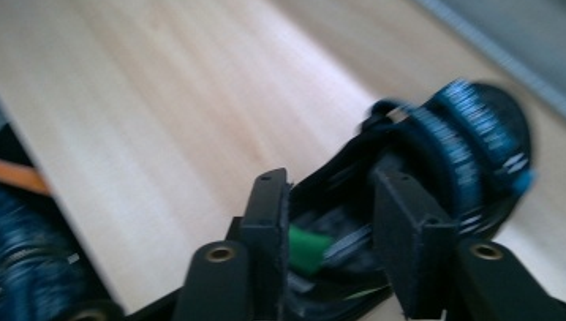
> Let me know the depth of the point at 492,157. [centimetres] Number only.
16.2
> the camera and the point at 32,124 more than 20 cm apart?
yes
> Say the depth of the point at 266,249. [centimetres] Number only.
7.4
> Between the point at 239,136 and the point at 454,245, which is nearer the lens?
point at 454,245
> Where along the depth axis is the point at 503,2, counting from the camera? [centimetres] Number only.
26.6
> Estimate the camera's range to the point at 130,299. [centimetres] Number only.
21.0
